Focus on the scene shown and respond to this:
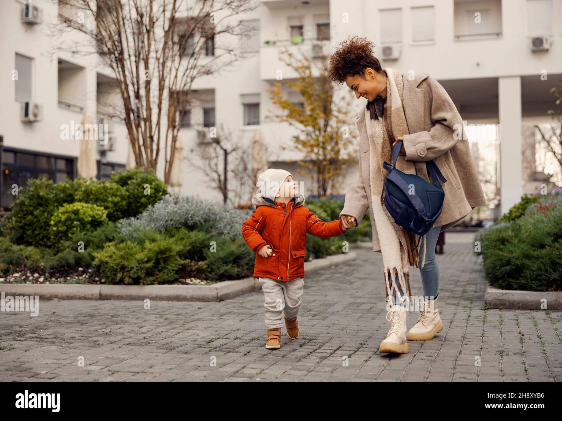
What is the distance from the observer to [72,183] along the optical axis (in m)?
11.2

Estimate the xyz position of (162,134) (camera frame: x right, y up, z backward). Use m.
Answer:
(-4.95, 3.17, -27.40)

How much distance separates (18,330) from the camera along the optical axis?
5953 mm

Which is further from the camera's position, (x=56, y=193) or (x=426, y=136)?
(x=56, y=193)

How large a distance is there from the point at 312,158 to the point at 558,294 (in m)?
14.6

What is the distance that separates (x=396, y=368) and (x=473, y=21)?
24.0 m

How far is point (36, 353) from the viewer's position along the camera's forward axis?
493 cm

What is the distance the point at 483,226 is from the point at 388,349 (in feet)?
113

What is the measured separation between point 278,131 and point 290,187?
2363cm

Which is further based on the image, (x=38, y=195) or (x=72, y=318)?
(x=38, y=195)

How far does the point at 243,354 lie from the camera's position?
190 inches

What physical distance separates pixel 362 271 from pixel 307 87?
32.5 ft

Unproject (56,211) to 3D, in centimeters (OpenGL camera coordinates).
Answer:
(-357, -2, -1038)

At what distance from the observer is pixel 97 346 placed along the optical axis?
17.0 feet

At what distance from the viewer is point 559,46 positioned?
77.1ft

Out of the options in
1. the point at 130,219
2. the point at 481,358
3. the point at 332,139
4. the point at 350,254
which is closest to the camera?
the point at 481,358

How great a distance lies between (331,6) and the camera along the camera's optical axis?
27550 millimetres

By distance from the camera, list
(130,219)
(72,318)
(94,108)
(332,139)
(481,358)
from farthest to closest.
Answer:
(94,108), (332,139), (130,219), (72,318), (481,358)

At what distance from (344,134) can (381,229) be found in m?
14.3

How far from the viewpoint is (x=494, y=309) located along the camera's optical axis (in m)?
6.99

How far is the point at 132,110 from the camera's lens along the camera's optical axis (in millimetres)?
12519

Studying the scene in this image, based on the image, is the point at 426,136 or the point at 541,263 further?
the point at 541,263

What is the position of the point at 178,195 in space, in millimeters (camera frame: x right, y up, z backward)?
(-1682, 242, -10700)
